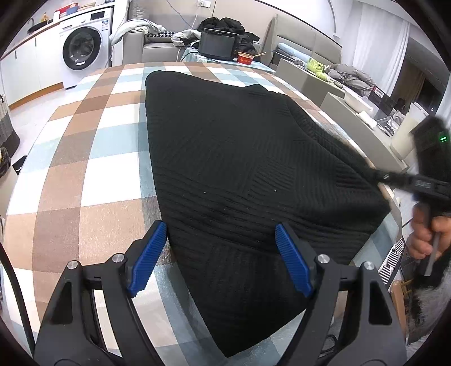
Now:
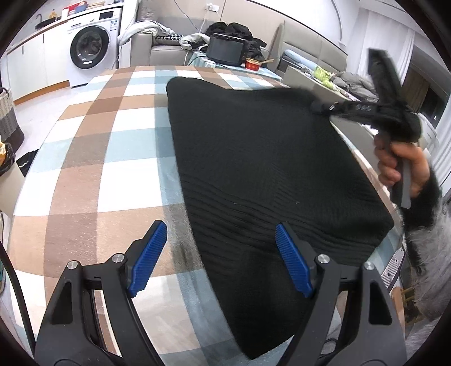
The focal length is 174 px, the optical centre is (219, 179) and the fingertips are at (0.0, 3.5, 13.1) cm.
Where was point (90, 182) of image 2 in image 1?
[75, 178]
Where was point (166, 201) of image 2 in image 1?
[145, 193]
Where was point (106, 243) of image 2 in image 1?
[87, 237]
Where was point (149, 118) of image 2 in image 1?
[134, 113]
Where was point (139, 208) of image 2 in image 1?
[120, 201]
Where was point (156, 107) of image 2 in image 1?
[141, 102]
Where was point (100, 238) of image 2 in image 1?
[82, 231]
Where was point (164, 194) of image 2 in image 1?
[143, 187]
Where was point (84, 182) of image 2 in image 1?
[69, 179]
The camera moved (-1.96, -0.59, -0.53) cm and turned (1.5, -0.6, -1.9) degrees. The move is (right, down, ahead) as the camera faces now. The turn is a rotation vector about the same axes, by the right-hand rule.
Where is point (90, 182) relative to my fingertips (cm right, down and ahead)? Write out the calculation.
Same point in image 1: (75, 178)
Lens distortion: too large to triangulate
Depth by eye ~ 15.8 cm
Right of the camera ~ -14.6 cm
Down from the camera ~ 0.4 cm
Offset = (right, down, depth) - fingertips = (-14.6, 0.4, 15.8) - (0.0, 3.5, 13.1) = (-14.6, -3.1, 2.7) cm
Between the fingers? no
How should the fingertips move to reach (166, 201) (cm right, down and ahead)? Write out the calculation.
Same point in image 1: (145, 193)
Lens distortion: too large to triangulate
Depth by eye ~ 17.0 cm
Right of the camera ~ -5.4 cm
Down from the camera ~ 2.3 cm
Offset = (right, down, depth) - fingertips = (-5.4, 2.3, 17.0) - (0.0, 3.5, 13.1) = (-5.4, -1.2, 3.9) cm
Between the fingers? no
